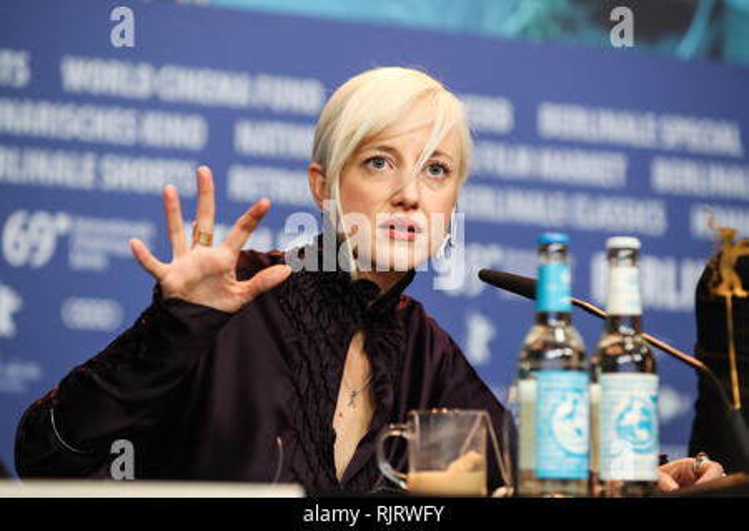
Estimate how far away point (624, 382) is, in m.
2.046
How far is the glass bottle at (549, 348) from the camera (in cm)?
204.7
